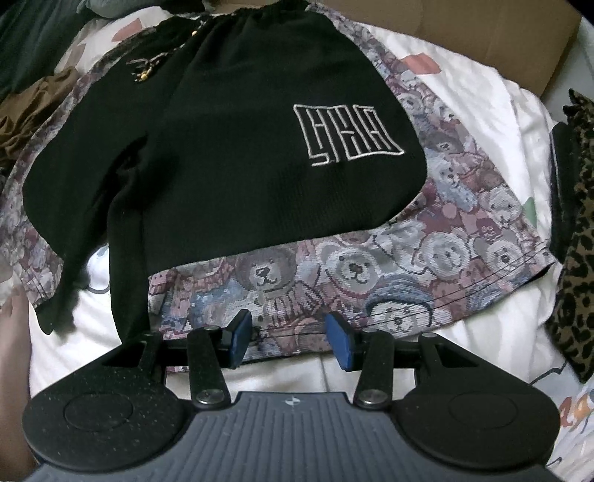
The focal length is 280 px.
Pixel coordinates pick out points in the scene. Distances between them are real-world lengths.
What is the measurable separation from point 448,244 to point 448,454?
175mm

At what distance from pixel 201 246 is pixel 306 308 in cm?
8.9

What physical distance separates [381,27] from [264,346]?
0.533 m

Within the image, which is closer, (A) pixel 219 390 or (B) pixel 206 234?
(A) pixel 219 390

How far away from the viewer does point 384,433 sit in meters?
0.047

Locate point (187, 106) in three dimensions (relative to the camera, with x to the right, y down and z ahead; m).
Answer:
(-0.119, -0.161, 0.258)

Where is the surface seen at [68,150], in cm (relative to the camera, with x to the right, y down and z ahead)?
(-31.8, -14.2, 26.9)

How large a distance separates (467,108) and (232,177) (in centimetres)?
28.3

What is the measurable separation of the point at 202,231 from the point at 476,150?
26.4 cm

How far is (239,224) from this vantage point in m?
0.201

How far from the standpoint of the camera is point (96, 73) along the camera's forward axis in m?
0.335

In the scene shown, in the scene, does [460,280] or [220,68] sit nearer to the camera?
[460,280]

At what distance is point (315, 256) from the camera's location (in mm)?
188

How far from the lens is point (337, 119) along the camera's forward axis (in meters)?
0.237

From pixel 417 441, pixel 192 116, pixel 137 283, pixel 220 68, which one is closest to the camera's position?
pixel 417 441

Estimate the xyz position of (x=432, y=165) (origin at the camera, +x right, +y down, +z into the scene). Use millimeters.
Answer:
(122, -76, 214)

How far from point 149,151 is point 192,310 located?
0.551 feet

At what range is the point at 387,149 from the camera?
0.726ft

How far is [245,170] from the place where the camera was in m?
0.218

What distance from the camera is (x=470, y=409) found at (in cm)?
4.8

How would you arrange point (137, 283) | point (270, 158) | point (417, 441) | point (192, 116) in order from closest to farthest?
point (417, 441), point (137, 283), point (270, 158), point (192, 116)

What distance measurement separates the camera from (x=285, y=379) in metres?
0.161

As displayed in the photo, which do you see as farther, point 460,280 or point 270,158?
point 270,158
